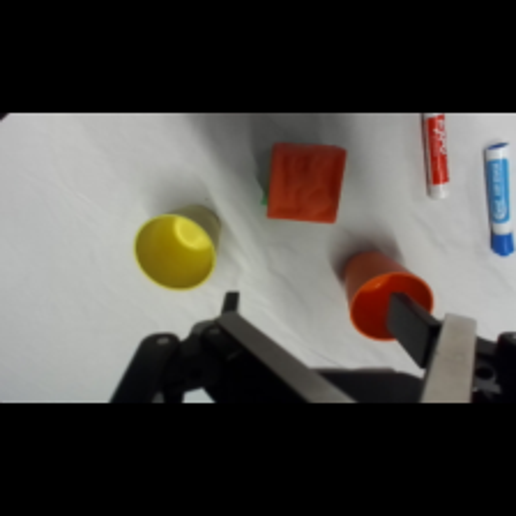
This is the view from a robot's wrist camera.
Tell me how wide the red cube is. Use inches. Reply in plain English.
It's about 2 inches across.

